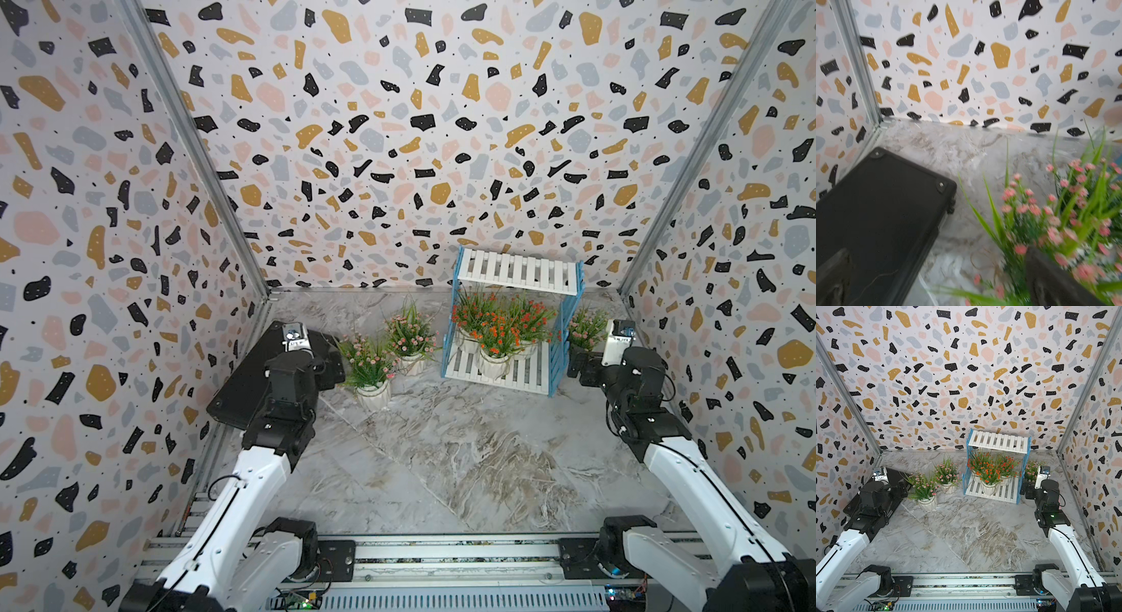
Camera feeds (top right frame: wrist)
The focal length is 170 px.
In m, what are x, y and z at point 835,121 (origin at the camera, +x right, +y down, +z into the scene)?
(-0.325, -0.072, 0.370)

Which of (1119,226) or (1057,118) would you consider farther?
(1057,118)

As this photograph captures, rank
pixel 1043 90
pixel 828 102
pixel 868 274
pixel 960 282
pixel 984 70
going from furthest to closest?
pixel 1043 90 > pixel 984 70 > pixel 828 102 > pixel 960 282 > pixel 868 274

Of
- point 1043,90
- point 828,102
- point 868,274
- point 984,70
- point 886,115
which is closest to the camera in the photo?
point 868,274

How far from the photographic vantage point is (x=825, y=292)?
0.062m

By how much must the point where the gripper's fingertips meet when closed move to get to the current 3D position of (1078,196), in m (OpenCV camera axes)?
(0.147, -0.003, 0.145)

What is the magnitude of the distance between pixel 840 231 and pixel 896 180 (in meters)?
0.115

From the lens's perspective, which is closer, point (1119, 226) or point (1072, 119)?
point (1119, 226)

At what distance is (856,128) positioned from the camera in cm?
45.0

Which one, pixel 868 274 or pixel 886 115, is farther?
pixel 886 115

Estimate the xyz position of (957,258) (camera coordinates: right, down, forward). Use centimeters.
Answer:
(-2.2, 16.9, 29.1)

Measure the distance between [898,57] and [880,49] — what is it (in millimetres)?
46

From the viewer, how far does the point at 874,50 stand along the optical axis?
1.334ft

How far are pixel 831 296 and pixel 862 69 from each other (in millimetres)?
502

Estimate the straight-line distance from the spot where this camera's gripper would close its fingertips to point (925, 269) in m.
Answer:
0.226

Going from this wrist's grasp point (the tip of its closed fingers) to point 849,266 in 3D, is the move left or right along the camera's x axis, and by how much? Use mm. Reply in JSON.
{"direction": "left", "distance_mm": 47}

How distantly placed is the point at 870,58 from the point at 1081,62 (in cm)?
50.6

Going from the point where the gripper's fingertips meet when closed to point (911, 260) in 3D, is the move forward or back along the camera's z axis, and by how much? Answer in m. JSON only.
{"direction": "forward", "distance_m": 0.136}

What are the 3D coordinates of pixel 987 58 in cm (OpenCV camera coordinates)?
(4.0, -21.0, 43.2)

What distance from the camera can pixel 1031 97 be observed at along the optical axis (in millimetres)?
500

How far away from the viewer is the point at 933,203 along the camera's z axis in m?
0.287

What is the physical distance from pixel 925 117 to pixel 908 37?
20.9cm

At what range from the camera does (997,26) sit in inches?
15.34

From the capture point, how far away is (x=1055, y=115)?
53.8cm

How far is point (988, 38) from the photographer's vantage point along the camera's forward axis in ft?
1.324

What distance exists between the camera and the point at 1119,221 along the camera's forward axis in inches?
8.92

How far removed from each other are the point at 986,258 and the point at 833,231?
252 millimetres
